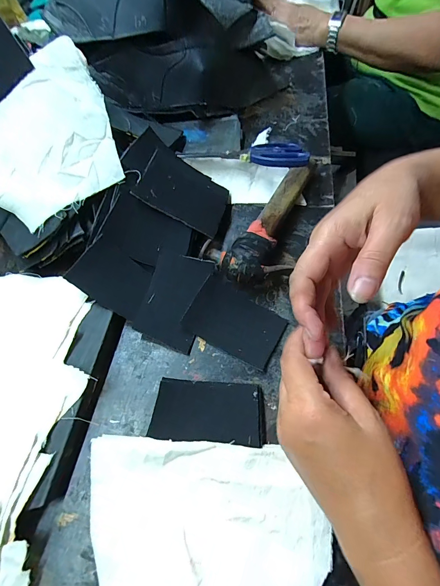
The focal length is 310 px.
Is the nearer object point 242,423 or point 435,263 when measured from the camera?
point 242,423

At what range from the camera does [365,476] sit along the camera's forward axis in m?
0.184

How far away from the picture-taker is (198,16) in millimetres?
423

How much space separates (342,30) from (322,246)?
1.848ft

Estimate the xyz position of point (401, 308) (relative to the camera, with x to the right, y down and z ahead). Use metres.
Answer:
(0.241, 0.021, 0.413)

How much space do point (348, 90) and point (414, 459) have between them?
747 mm

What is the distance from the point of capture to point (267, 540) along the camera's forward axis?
0.257 m

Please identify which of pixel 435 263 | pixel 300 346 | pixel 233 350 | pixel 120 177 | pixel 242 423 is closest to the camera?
pixel 300 346

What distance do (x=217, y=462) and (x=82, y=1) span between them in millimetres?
608

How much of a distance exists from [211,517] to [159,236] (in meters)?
0.295

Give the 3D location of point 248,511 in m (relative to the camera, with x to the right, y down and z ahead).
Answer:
(0.024, 0.186, 0.265)

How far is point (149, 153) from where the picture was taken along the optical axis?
40.4 cm

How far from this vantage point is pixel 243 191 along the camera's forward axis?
44.7cm

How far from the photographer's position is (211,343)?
35.1 cm

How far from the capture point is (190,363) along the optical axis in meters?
0.342

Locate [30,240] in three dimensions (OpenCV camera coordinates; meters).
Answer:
(-0.223, -0.062, 0.365)

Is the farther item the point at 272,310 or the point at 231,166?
the point at 231,166

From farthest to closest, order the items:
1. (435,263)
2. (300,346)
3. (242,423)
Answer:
(435,263), (242,423), (300,346)

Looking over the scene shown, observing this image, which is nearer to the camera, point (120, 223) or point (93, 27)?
point (120, 223)

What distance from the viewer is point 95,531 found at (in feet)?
0.889

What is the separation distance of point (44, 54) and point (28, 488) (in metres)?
0.461

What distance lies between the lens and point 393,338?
0.300m

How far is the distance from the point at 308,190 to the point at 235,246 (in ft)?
0.547
